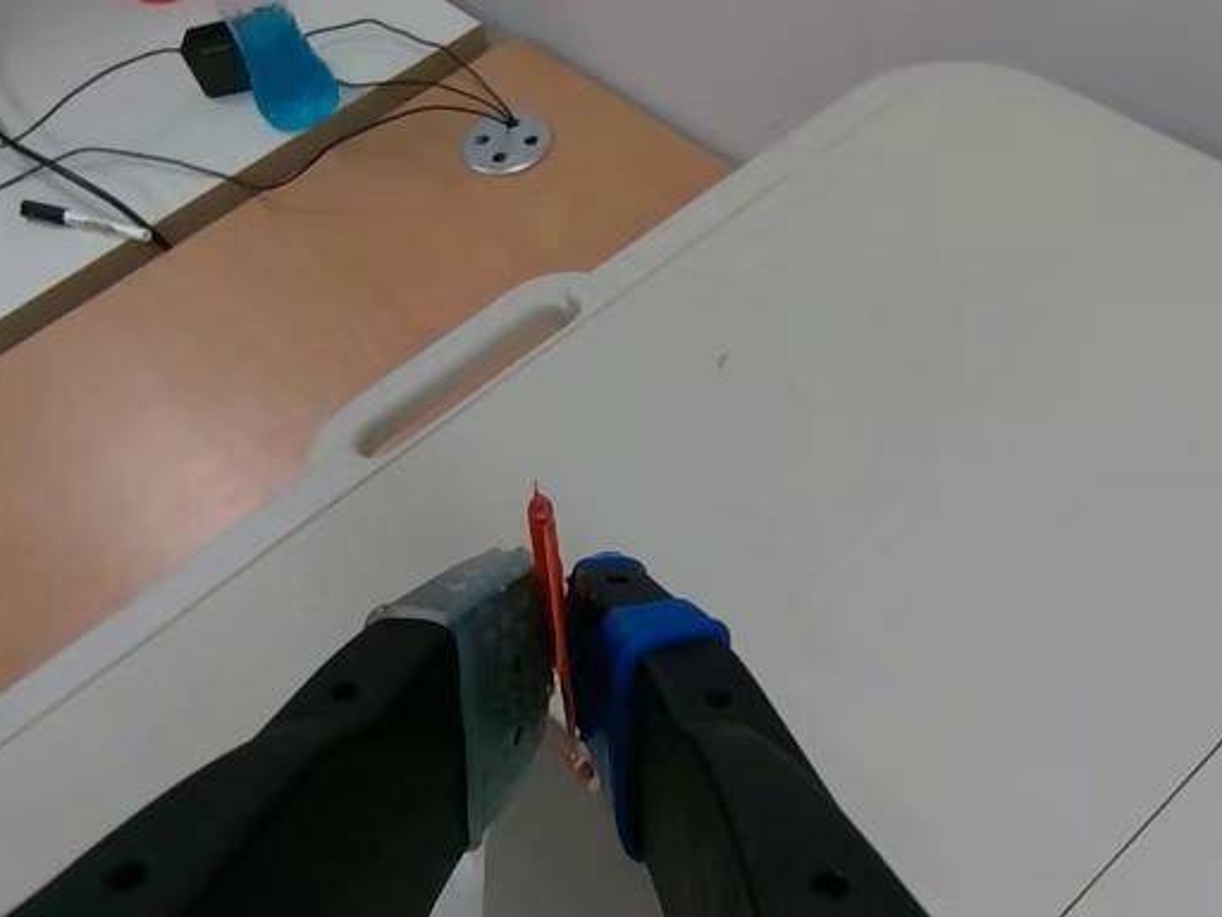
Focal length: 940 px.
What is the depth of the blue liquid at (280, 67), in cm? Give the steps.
True size ≈ 5.8 cm
Endpoints: (252, 82), (314, 51)
Size in the image = sqrt((314 - 252)^2 + (82 - 51)^2) = 69 px
Depth = focal length * true size / size in the image = 940 * 5.8 / 69 = 79.0 cm
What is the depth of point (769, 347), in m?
0.351
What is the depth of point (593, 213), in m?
0.718
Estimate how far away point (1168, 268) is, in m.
0.345
